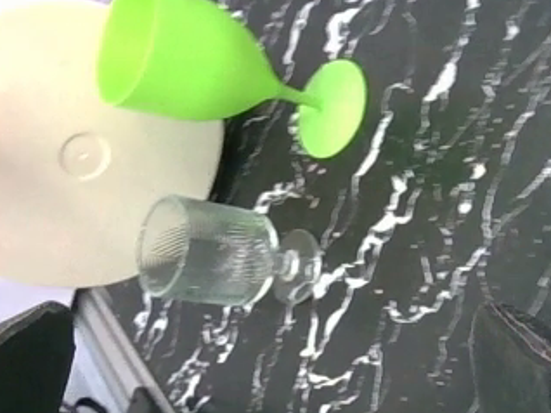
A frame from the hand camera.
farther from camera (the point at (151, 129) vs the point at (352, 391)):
point at (151, 129)
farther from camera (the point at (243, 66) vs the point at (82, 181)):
point at (82, 181)
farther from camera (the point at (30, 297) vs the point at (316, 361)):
point at (30, 297)
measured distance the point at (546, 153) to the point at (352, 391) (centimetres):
19
